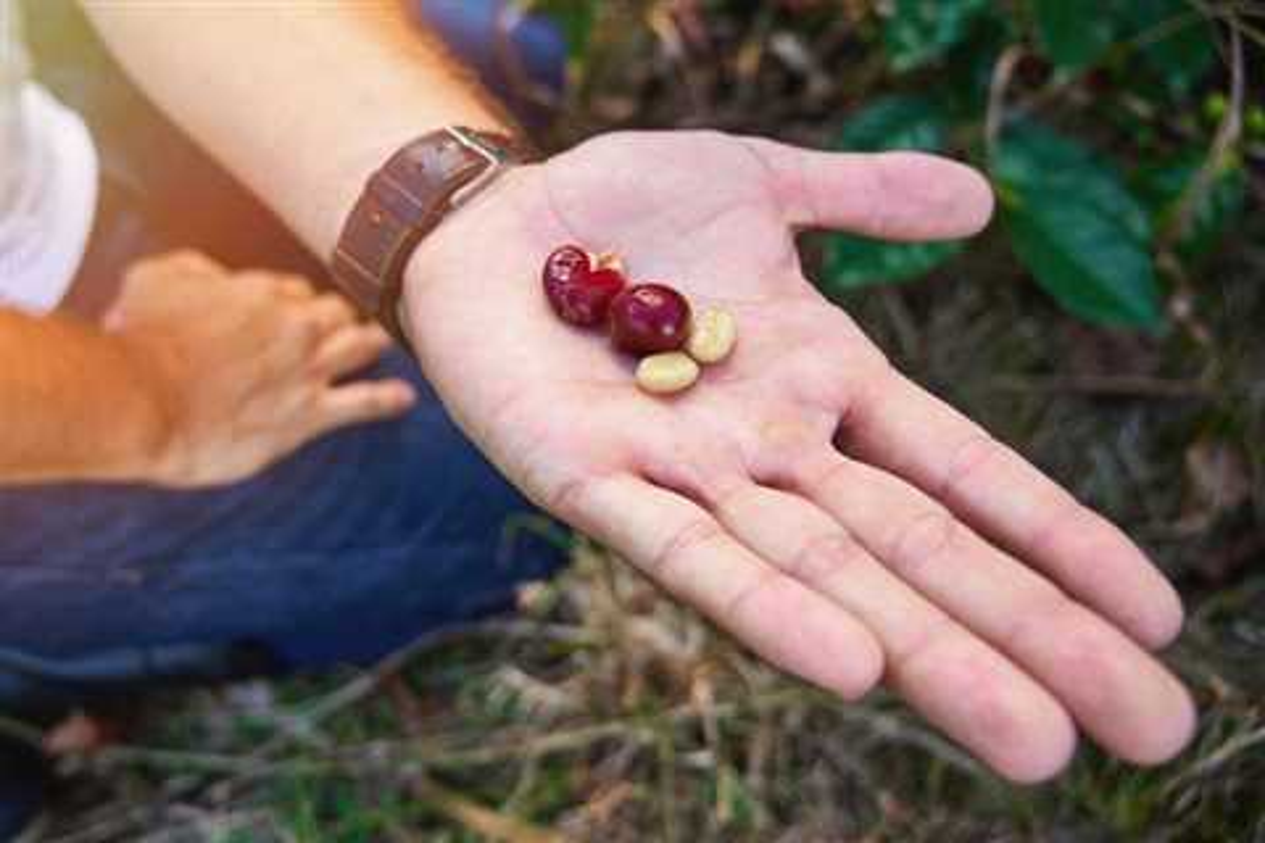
Is pixel 847,594 out past 30cm from the camera? (Y/N)
Answer: Y
Less than 62cm from the camera: is that where the red coffee cherry located at 578,285 is? (Y/N)
Answer: Y
Is pixel 1092,435 or is pixel 797,414 the farther one from the camera?
Answer: pixel 1092,435
What's the camera's distance to pixel 325,11 (centimetres)?
Answer: 56.3cm
